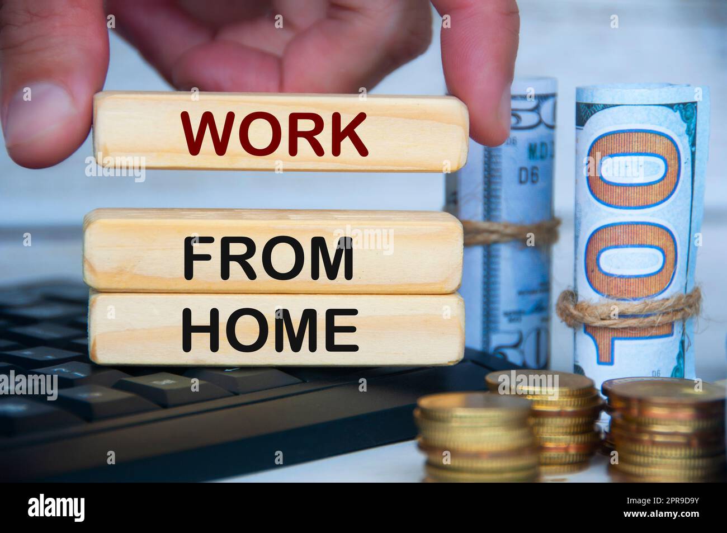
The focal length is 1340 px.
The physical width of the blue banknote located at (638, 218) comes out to 1.1 inches.
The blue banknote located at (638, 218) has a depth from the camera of 11.3 inches.
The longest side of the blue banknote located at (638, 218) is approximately 2.5 inches.
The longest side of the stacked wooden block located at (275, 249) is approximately 3.0 inches.
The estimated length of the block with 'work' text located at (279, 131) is 3.0 inches.
